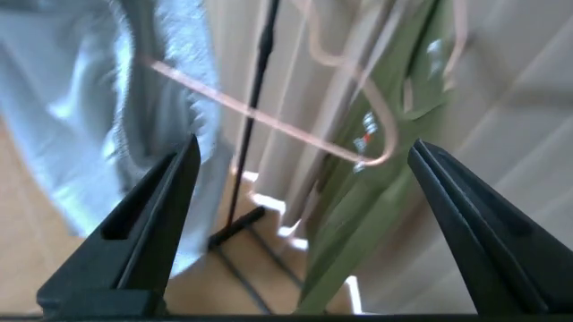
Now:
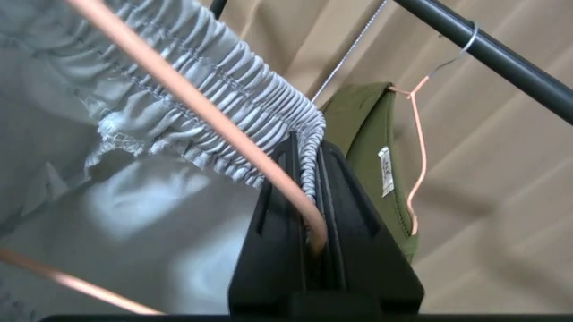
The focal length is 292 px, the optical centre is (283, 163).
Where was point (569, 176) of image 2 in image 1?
out of view
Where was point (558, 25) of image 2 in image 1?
out of view
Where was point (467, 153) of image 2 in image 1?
[561, 45]
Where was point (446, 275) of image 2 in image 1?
[553, 187]
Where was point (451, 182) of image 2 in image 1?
[545, 82]
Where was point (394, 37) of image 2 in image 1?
out of view
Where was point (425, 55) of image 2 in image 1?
out of view
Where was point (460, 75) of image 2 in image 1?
out of view
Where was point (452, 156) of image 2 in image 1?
[542, 54]
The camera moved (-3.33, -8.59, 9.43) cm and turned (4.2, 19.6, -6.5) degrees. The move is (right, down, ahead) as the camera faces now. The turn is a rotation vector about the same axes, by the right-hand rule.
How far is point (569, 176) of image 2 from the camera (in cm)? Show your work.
Match in image 1: out of view, so can't triangulate
Depth by eye ≈ 40.9 cm
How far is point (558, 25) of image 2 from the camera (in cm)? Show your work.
Match in image 1: out of view, so can't triangulate
Depth by eye ≈ 35.2 cm
